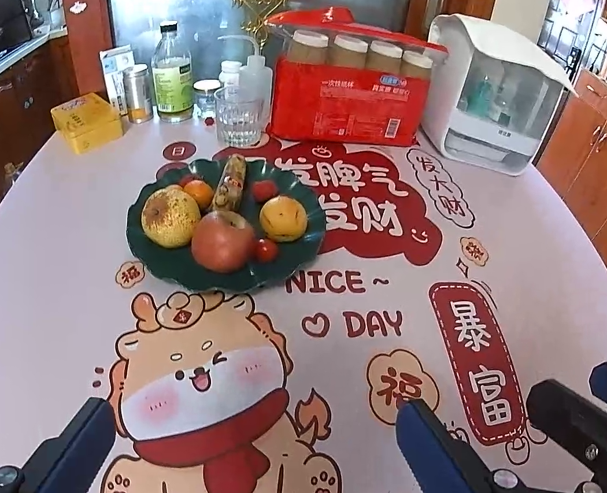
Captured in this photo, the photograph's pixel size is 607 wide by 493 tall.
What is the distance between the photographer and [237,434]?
0.271 meters

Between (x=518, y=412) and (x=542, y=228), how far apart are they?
0.416m

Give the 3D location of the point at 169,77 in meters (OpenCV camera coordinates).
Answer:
(-0.225, -0.313, 0.557)

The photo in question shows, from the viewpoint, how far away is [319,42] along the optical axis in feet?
1.609

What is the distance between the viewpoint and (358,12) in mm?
625

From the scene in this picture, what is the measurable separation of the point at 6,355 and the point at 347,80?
23.97 inches

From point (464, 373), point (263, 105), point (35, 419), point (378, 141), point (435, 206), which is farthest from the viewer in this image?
point (378, 141)

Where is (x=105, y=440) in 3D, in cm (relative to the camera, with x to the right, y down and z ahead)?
(-6.2, 6.0, 8.7)

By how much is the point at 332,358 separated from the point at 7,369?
1.140ft

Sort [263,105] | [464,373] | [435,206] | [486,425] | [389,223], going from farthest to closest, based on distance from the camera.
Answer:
[263,105] > [435,206] > [389,223] > [464,373] > [486,425]

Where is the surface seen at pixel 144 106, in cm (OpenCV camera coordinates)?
(-29.4, -28.5, 60.6)

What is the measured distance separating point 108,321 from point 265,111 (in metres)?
0.436

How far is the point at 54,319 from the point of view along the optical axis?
313 millimetres

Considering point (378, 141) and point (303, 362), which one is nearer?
point (303, 362)

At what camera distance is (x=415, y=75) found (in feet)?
1.823

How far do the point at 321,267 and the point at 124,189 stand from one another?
30.8cm

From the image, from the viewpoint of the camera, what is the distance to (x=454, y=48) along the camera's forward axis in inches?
21.51

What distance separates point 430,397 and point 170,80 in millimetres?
628

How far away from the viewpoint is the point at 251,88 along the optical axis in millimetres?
602

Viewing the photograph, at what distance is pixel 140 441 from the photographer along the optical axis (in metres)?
0.249

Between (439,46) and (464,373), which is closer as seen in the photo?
(464,373)

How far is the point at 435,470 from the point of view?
7.9 cm

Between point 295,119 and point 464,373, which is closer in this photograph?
point 464,373
